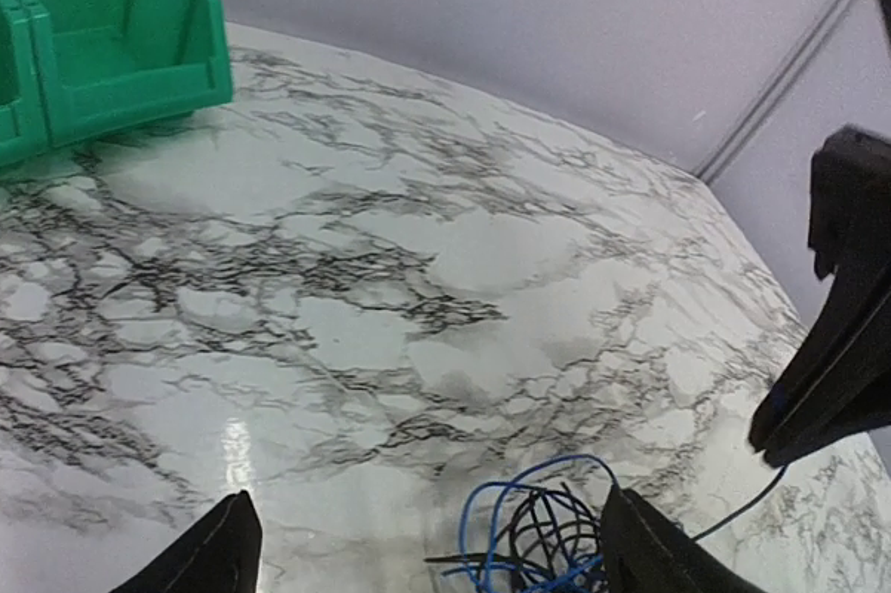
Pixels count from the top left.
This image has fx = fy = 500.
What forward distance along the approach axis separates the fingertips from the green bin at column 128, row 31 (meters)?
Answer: 0.29 meters
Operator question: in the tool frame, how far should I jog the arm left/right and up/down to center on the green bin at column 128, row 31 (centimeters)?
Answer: left: 23 centimeters, up: 12 centimeters
